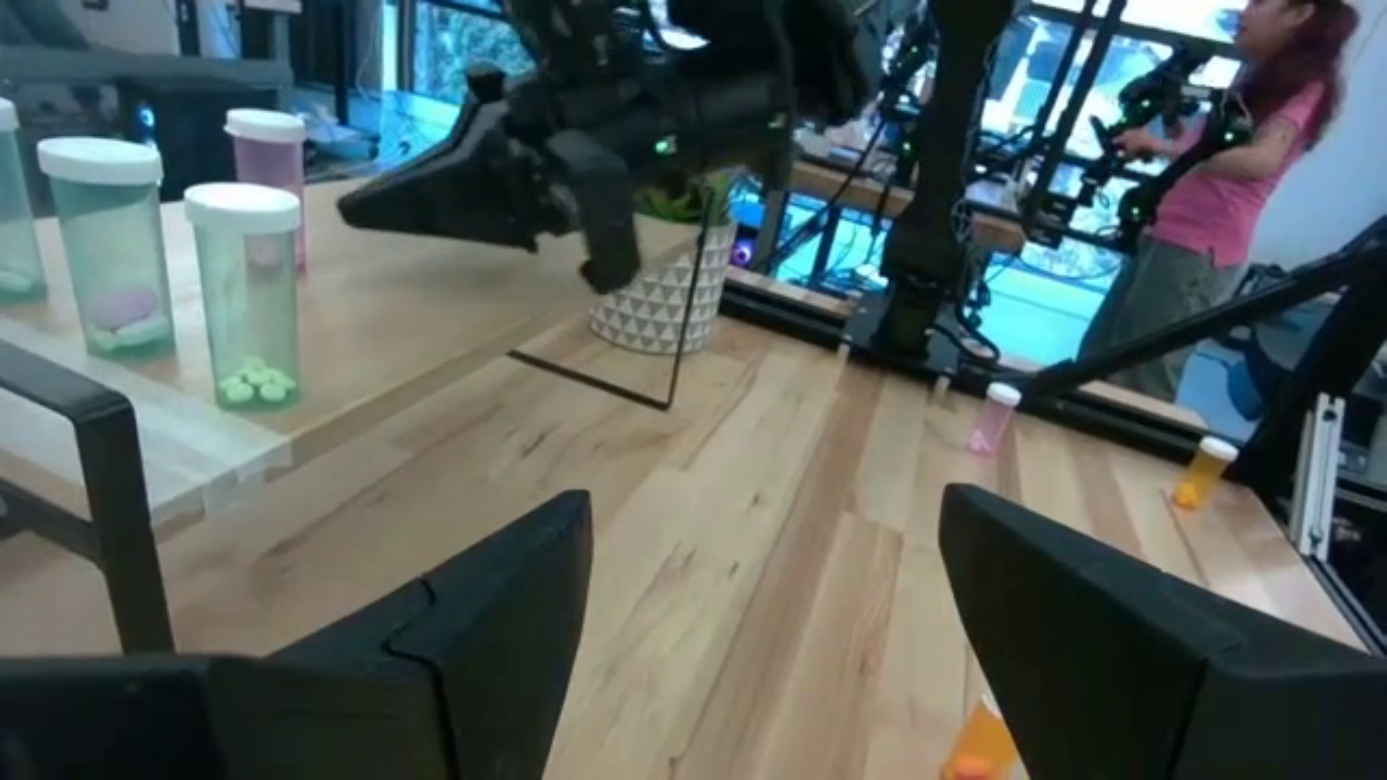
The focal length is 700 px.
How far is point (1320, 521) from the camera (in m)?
0.60
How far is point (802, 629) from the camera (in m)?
0.39
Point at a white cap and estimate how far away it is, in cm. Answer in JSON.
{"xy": [252, 209], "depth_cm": 18.5}
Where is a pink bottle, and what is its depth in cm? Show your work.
Pixel: (1004, 397)
Opposite edges: (982, 453), (1007, 386)
Span in the image = √((1007 - 982)² + (453 - 386)²) = 72 px
True span ≈ 6.4 cm
Distance from the camera = focal length · true span / span in the image = 700 · 6.4 / 72 = 62.2 cm
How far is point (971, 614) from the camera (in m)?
0.10
